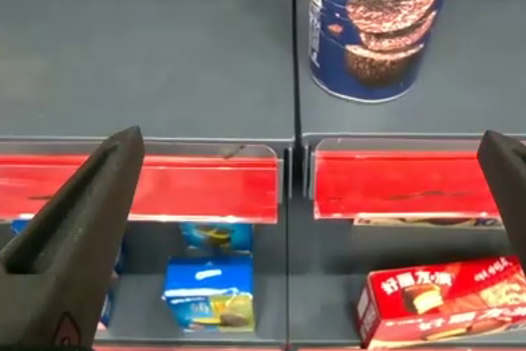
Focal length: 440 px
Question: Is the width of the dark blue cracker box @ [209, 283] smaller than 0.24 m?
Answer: Yes.

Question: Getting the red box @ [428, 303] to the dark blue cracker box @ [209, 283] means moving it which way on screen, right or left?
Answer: Left.

